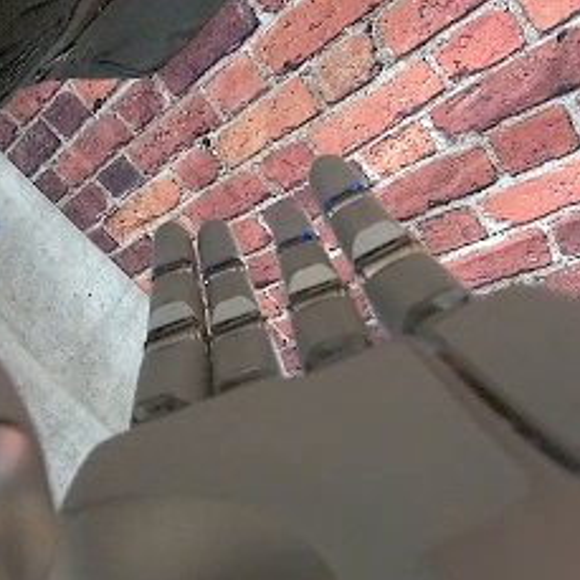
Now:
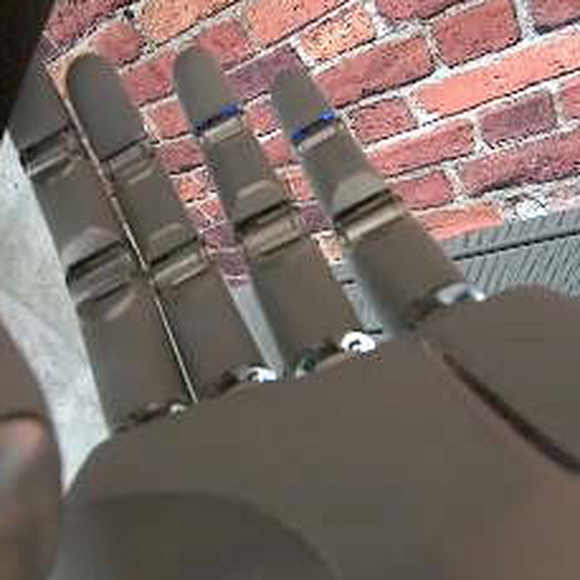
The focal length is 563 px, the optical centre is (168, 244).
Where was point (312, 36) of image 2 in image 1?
[375, 152]
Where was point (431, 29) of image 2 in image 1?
[489, 140]
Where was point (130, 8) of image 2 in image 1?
[207, 137]
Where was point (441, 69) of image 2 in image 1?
[504, 178]
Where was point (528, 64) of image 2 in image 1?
out of view
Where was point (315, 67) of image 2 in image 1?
[380, 181]
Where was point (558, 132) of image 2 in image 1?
out of view
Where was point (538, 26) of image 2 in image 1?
out of view
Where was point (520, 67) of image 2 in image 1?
out of view
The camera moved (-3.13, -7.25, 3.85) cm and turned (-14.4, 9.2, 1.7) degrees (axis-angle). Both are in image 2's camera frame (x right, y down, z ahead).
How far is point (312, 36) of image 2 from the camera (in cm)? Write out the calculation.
Same point in image 1: (375, 152)
Lens distortion: small, but non-square pixels can throw off triangulation
Estimated depth ≈ 72.5 cm
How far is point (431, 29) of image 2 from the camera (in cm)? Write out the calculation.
Same point in image 1: (489, 140)
Lens distortion: small, but non-square pixels can throw off triangulation
Estimated depth ≈ 67.1 cm
